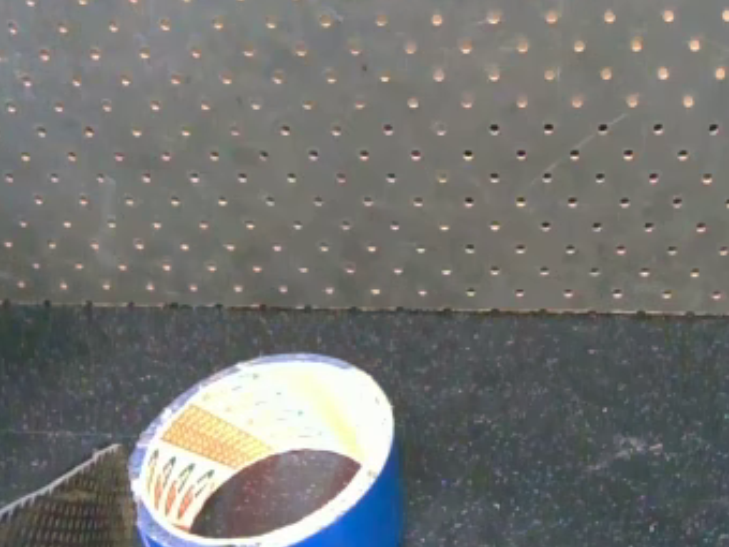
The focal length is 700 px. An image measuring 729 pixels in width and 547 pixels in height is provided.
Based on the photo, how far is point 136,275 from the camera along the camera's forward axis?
418 mm

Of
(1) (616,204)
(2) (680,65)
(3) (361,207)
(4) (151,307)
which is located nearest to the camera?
(2) (680,65)

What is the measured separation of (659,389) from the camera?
1.045 feet

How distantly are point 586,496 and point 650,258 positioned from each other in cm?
13.4

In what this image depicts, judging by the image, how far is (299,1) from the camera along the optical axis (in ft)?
1.06

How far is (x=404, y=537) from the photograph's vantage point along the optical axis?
27.2 centimetres

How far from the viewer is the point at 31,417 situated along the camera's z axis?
13.98 inches

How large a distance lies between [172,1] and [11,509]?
11.86 inches

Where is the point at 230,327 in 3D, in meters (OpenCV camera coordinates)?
(-0.072, 0.029, 0.399)

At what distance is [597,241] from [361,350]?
0.439 feet

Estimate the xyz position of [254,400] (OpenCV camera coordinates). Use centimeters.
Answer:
(-4.3, 5.0, 29.3)

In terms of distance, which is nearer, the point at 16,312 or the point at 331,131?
the point at 331,131

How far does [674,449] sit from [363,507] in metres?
0.14

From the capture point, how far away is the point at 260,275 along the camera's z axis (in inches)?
15.78

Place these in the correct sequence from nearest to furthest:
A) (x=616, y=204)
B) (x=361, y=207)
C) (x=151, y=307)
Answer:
(x=616, y=204) < (x=361, y=207) < (x=151, y=307)

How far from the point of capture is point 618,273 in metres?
0.36

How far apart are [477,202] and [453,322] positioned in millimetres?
68

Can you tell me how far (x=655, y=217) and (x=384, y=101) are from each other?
0.15m

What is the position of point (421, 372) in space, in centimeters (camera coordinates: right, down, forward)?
(2.9, 4.8, 34.9)

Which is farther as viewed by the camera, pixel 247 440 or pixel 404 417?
pixel 404 417

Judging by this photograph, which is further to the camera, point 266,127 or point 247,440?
point 266,127

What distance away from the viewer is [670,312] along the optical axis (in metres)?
0.36

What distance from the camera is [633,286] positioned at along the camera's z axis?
1.172 feet
